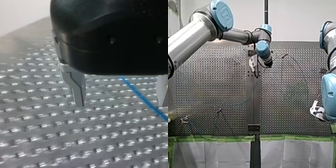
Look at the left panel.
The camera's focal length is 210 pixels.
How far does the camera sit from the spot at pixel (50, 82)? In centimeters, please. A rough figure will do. About 28 centimeters
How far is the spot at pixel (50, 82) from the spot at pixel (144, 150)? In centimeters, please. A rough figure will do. About 15 centimeters
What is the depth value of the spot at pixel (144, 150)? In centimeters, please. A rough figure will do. About 23 centimeters
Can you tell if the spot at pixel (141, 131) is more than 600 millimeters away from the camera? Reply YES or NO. NO
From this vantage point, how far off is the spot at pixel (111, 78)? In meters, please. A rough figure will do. About 0.33 meters
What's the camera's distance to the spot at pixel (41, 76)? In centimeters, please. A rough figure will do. About 29 centimeters
